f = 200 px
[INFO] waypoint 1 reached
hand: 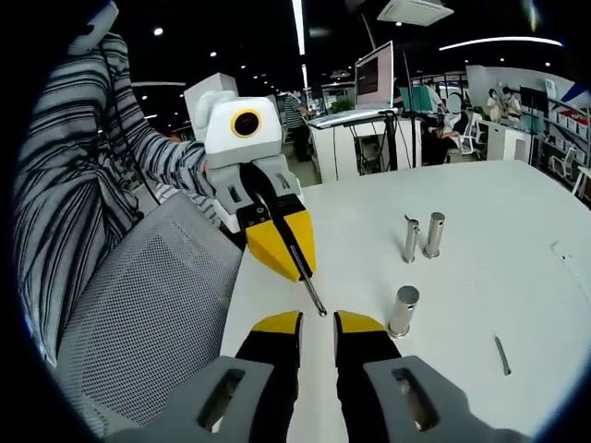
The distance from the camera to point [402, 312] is 13.6 centimetres.
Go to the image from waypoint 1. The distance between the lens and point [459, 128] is 160.2 centimetres.
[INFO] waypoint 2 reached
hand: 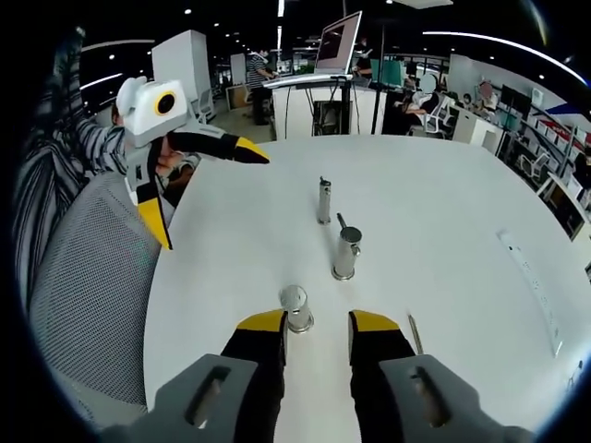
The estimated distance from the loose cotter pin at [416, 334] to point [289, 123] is 212.6 centimetres.
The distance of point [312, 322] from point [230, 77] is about 524.5 centimetres.
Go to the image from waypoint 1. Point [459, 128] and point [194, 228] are 271.9 centimetres apart.
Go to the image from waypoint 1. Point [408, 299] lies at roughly 13.1 centimetres from the camera.
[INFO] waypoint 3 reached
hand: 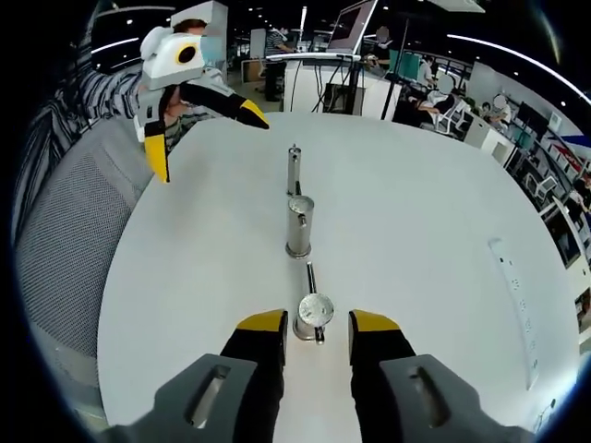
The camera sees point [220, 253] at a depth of 18.6 centimetres.
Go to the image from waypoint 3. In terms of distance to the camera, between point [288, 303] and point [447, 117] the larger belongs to point [447, 117].
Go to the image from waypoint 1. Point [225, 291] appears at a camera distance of 27.8 centimetres.
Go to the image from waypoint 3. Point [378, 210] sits 24.3 centimetres from the camera.
